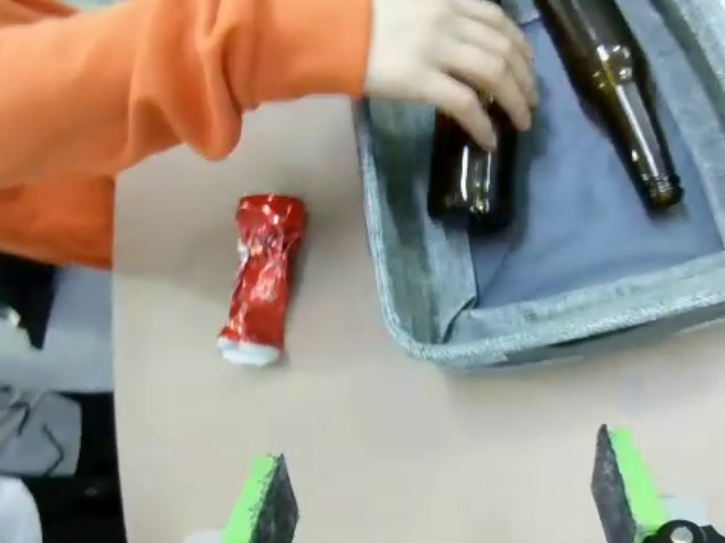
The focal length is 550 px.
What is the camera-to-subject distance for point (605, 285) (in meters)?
0.303

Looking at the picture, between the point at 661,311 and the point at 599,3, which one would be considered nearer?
the point at 661,311

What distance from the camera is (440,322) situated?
33.7 centimetres

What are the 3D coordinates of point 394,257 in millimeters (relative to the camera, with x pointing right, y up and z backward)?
(18, 8, -313)

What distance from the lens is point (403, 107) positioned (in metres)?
0.379

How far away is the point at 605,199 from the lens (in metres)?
0.318

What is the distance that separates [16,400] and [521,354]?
1.074 m

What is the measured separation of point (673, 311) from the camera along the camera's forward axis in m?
0.233

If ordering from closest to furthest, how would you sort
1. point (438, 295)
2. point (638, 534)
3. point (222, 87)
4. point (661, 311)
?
point (638, 534) < point (661, 311) < point (222, 87) < point (438, 295)

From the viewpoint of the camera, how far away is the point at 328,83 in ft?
0.953

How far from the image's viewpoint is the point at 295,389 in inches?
15.42

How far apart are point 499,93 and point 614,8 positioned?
10.7cm

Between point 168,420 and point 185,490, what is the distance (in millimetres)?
62

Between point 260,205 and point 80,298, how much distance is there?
1.665 metres

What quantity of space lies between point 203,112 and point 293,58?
58 mm

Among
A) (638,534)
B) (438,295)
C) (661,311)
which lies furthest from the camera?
(438,295)

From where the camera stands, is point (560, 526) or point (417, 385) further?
point (417, 385)

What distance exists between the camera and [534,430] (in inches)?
12.34

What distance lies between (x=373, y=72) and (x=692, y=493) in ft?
0.980

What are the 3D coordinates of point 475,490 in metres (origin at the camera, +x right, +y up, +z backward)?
(0.071, -0.135, -0.320)

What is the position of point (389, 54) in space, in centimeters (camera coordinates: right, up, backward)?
(1.6, 11.8, -28.5)

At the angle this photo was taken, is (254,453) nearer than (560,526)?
No

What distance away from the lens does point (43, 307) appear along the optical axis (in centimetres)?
188.9
